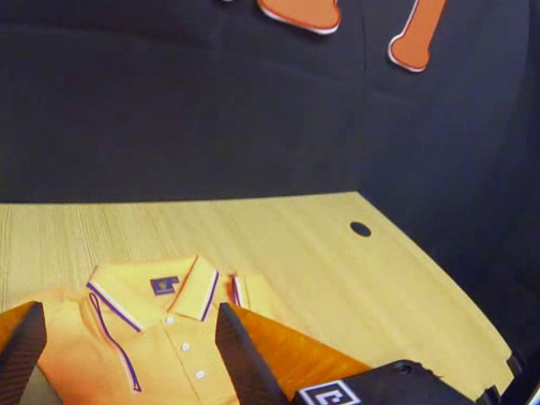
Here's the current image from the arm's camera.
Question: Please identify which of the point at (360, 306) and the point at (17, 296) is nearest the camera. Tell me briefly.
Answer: Closer: the point at (17, 296)

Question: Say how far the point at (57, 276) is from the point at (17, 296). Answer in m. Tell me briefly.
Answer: ~0.065 metres

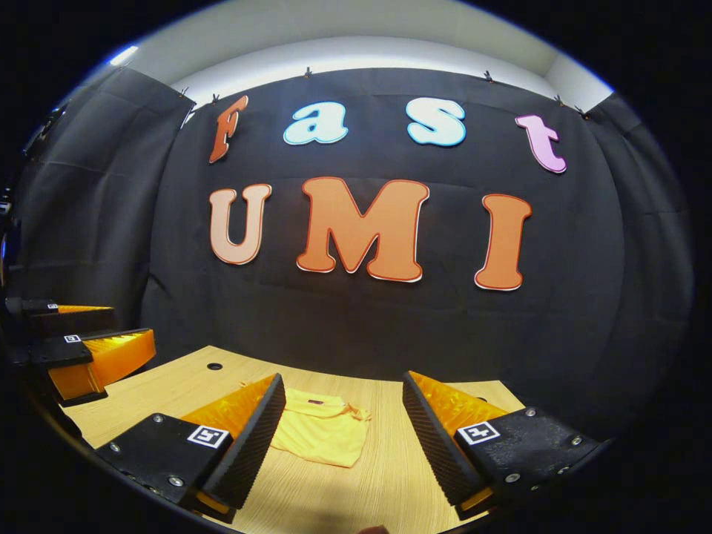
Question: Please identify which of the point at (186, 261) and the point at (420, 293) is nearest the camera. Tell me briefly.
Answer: Closer: the point at (420, 293)

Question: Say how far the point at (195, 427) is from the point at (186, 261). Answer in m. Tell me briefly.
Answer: ~0.901 metres

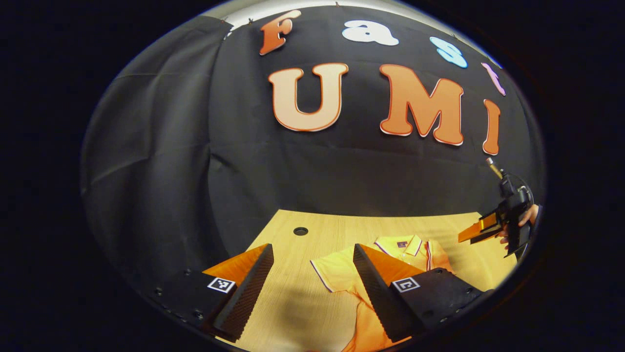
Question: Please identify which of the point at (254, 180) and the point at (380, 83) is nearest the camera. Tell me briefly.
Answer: Closer: the point at (380, 83)

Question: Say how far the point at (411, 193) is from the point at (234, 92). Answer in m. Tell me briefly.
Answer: ~0.964 metres

